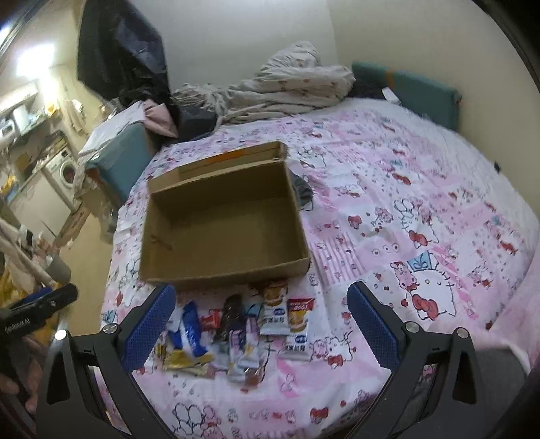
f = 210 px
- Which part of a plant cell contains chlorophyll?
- Chlorophyll is found in the chloroplasts.
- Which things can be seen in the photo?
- An open brown box, small colourful items, a floral-patterned cloth, a crumpled grey blanket and black gripper fingers
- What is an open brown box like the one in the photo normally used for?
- It is normally used for holding, storing or carrying things.
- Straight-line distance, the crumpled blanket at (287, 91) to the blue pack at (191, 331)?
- 108.1 centimetres.
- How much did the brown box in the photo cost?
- The photo can't tell me what the box cost.
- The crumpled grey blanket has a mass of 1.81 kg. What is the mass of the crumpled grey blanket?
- 1.81 kg
